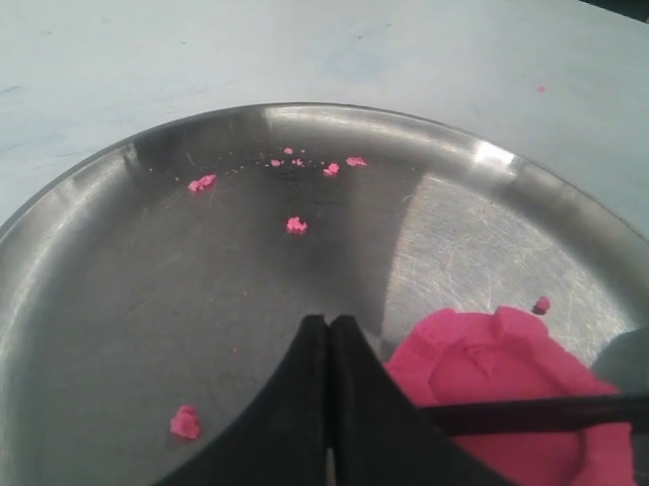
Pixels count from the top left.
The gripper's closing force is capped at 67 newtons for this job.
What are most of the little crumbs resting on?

They are resting on a round, silver-coloured metal tray or pan.

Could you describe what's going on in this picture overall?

A round metal tray sits on a pale surface, with a large lump of soft pink material at the lower right. Small pink crumbs are scattered around the tray, and dark gripper parts reach in from the bottom and right edges.

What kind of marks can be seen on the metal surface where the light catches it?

Fine scratches

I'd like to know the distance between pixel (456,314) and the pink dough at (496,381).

Looks like 2 cm.

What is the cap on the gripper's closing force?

67 newtons

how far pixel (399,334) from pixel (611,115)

Best guess: 25 cm.

